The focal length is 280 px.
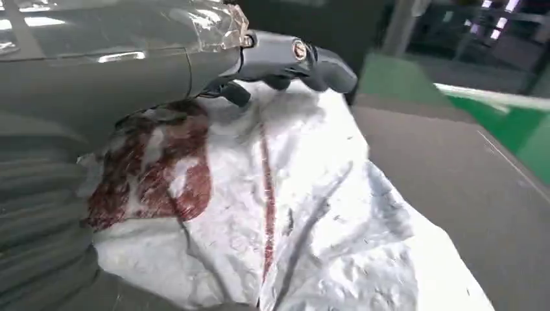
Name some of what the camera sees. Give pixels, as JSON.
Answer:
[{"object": "parcel", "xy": [305, 214]}]

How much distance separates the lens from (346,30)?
262 millimetres
